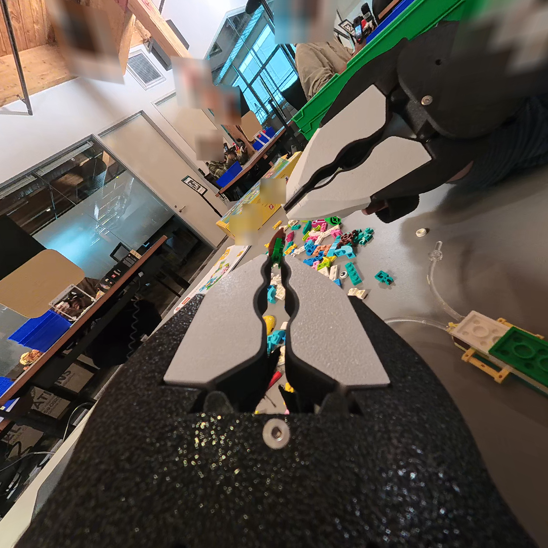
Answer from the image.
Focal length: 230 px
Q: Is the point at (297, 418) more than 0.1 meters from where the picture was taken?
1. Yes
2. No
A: 2
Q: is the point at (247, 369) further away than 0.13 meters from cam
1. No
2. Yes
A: 1
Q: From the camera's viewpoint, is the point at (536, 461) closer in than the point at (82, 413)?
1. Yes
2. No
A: 1
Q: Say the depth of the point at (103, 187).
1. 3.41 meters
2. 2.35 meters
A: 1
